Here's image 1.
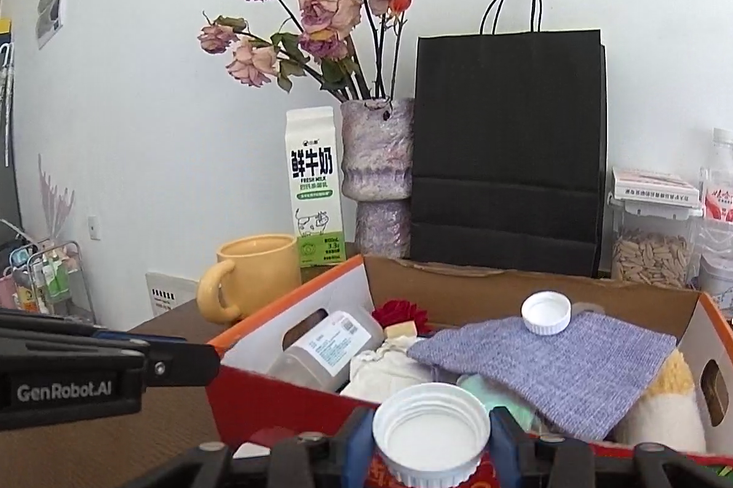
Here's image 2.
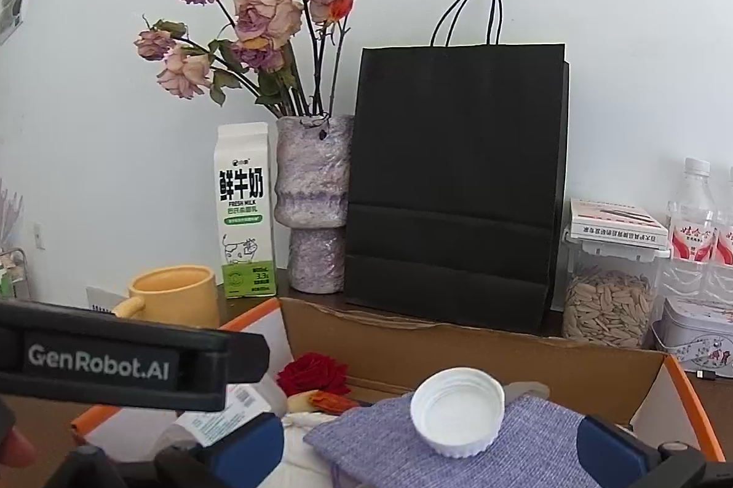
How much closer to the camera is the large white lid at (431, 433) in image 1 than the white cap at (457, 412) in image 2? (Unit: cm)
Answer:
5.8cm
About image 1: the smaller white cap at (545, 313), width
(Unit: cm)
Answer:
Roughly 3.1cm
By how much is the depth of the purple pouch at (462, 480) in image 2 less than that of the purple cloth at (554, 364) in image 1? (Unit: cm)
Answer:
5.9cm
